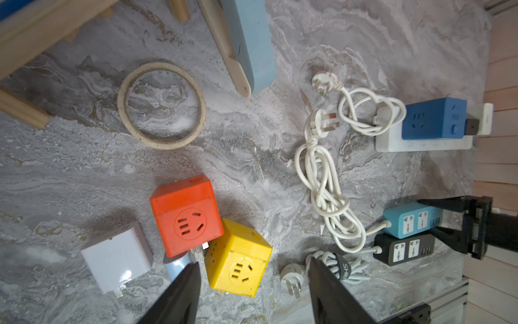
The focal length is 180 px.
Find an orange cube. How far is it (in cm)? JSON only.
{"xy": [184, 205], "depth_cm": 17.9}
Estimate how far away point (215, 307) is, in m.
0.261
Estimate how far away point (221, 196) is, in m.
0.253
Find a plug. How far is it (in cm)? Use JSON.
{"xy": [292, 279], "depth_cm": 27.3}
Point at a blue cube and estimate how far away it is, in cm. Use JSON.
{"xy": [436, 118], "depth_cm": 29.0}
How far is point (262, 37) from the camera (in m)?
0.193
